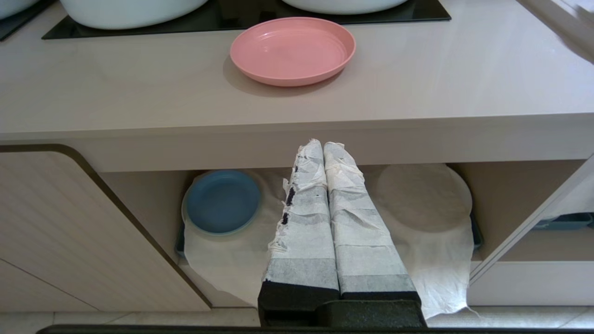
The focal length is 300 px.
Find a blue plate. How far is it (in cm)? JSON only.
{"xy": [222, 202], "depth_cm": 83.0}
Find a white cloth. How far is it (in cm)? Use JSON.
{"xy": [232, 260], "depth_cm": 76.5}
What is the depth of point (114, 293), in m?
0.946
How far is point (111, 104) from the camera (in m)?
0.449
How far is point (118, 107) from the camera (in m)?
0.443
